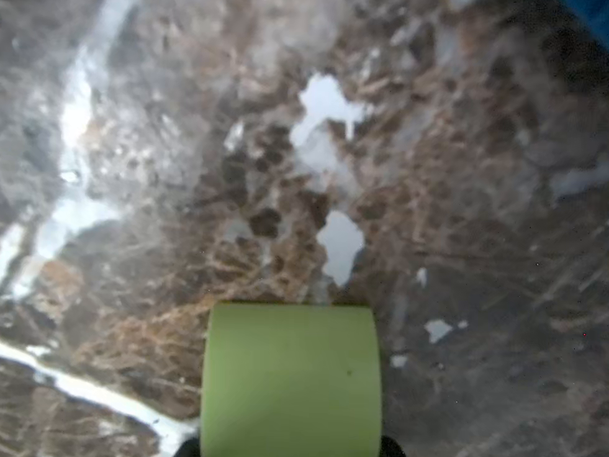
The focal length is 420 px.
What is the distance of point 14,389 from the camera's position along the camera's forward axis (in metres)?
0.091

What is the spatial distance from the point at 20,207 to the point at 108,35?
0.034 meters

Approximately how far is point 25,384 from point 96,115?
6.2cm

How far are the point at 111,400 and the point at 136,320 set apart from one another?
23 mm

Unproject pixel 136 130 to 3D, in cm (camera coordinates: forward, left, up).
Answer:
(6.7, 2.8, 1.5)

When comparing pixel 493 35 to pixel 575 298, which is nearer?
pixel 493 35

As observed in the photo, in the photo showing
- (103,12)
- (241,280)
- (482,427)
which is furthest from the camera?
(482,427)

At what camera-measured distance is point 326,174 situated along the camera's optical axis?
7.2cm

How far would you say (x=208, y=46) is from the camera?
6.2cm

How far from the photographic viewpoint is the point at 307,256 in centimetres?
7.9

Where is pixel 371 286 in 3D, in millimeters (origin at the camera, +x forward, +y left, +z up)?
(83, -13, -11)

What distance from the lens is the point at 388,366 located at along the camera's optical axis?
93mm

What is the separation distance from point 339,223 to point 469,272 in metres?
0.028

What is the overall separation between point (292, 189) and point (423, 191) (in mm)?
23

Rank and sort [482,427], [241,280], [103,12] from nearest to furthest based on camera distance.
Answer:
[103,12]
[241,280]
[482,427]

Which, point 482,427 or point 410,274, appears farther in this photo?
point 482,427

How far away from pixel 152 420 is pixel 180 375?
16 millimetres

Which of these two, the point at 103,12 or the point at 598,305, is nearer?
the point at 103,12

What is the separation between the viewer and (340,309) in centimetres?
8.3

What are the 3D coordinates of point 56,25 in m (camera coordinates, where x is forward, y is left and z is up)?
(0.059, 0.037, 0.028)

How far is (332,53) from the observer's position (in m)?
0.063

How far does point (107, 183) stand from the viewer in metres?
0.071

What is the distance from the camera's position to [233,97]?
0.065m
